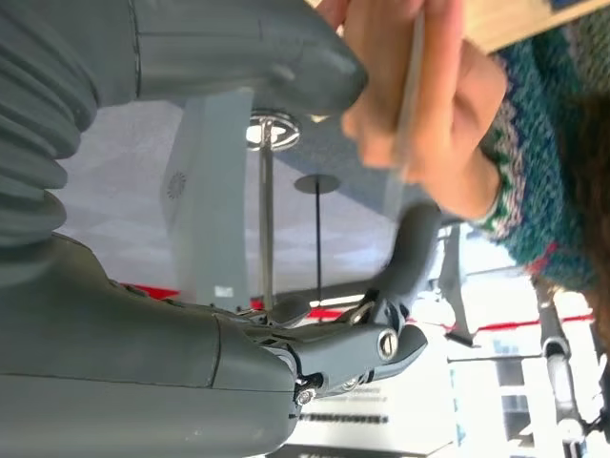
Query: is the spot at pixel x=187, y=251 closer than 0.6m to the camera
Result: no
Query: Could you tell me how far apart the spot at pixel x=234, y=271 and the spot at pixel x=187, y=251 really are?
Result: 0.16m
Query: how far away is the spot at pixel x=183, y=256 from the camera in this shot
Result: 1.27m
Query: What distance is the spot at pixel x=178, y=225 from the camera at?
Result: 1.31m
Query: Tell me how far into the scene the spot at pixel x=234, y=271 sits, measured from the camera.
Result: 1.32m
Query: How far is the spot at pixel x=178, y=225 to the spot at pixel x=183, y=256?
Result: 0.10m
